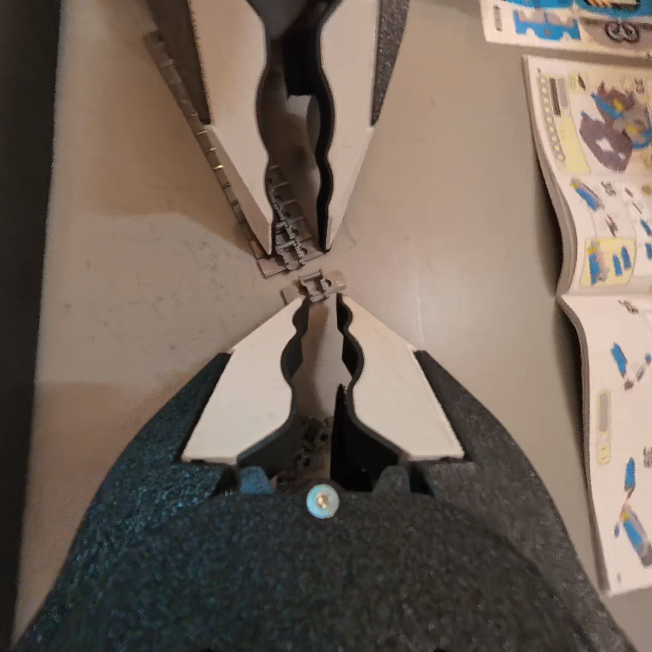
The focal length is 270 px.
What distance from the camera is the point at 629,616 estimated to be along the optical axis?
0.169m

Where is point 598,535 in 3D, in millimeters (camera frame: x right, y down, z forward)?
(170, 131, 170)

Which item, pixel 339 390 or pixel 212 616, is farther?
pixel 339 390

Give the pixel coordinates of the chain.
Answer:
(289, 243)

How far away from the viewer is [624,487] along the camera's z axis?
17.6cm

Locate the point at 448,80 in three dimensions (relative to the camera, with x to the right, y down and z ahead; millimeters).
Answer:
(88, -178, 198)

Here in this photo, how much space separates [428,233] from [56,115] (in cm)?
23.2

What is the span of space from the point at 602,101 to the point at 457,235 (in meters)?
0.168

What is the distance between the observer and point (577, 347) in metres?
0.187

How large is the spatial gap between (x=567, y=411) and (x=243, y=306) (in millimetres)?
219

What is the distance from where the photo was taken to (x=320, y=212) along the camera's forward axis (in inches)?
6.03

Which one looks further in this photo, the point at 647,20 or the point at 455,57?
the point at 647,20

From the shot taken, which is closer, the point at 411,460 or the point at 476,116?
the point at 411,460

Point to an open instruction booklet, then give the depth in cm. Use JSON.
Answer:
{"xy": [599, 247], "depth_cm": 17.7}

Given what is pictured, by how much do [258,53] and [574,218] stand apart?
204 mm

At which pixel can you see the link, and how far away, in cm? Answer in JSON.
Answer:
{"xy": [315, 286], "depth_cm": 16.8}

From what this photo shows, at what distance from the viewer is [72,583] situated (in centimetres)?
4.5

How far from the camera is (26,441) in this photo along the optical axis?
0.446 ft

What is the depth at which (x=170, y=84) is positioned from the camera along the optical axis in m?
0.168

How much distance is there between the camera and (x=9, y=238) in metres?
0.135
